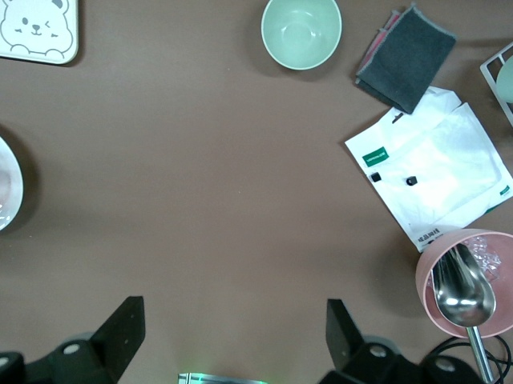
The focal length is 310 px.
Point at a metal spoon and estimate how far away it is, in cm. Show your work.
Pixel: (463, 292)
Opposite edges: (456, 324), (495, 301)
Span in pixels = √((495 − 456)² + (324 − 301)²) = 45 px
True span ≈ 7.6 cm
Depth = focal length × true span ÷ span in pixels = 310 × 7.6 ÷ 45 = 52.4 cm
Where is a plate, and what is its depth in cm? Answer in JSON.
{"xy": [11, 180], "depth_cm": 54.5}
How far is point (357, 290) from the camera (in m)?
0.614
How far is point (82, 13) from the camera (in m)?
0.503
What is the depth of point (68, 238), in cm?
59.0
